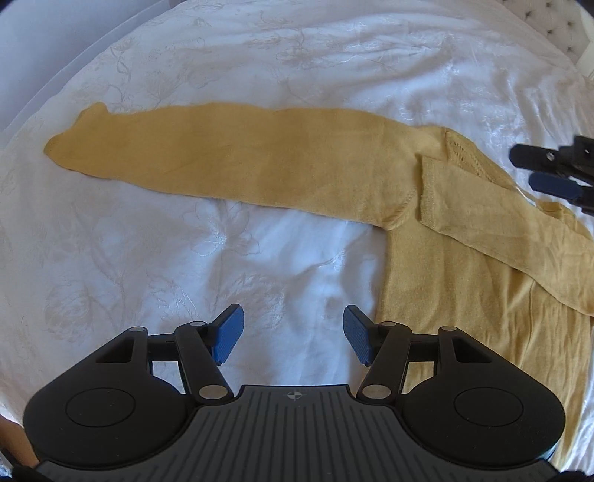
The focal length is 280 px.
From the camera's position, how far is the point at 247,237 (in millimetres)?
234

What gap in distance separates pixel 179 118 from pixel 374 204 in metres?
0.227

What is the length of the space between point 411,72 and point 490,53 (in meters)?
0.397

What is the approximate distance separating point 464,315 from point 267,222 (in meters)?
0.207

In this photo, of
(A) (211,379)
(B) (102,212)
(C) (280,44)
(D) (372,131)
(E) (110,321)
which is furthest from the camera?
(C) (280,44)

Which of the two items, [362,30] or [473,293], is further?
[362,30]

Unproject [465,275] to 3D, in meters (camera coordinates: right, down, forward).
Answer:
(0.171, 0.028, 0.236)

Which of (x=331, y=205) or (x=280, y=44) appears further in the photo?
(x=280, y=44)

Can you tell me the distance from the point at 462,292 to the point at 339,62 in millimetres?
335

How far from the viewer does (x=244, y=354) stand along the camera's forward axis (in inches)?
7.80

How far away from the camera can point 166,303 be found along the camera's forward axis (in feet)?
0.648

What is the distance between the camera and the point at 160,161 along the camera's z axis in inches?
9.62

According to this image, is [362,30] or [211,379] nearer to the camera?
[211,379]

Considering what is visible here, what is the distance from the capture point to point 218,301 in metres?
0.213

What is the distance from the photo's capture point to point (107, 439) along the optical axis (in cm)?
3.7

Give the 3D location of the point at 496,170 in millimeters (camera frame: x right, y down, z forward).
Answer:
(262, -99, 277)

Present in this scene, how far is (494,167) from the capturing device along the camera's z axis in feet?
0.915

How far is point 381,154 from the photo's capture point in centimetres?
26.6

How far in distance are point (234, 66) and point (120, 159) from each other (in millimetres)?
188

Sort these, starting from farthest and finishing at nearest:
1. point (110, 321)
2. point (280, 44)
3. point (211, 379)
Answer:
point (280, 44) > point (110, 321) > point (211, 379)

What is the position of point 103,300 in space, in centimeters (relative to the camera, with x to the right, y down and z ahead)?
(-15.1, 4.2, 17.8)

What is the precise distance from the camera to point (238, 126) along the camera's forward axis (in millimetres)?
266
